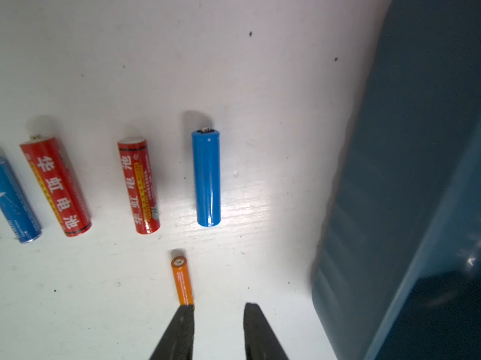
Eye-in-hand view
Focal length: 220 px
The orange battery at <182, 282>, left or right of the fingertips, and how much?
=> Roughly 2.5 centimetres left for the orange battery at <182, 282>.
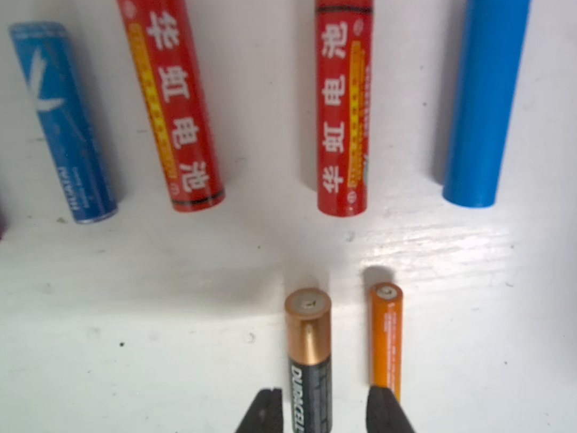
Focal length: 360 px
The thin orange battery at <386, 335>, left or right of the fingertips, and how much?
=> Roughly 1.7 centimetres right for the thin orange battery at <386, 335>.
